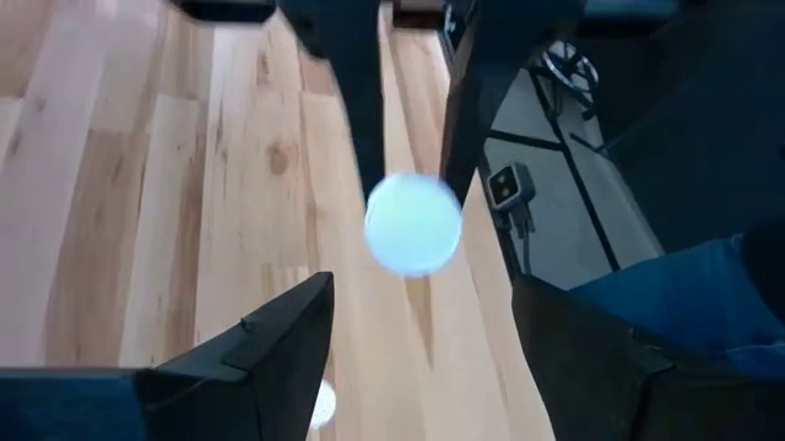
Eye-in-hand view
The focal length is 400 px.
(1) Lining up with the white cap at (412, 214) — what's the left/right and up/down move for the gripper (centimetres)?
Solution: Left 0.5 centimetres, then up 2.1 centimetres
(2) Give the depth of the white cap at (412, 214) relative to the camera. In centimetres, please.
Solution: 10.6 centimetres
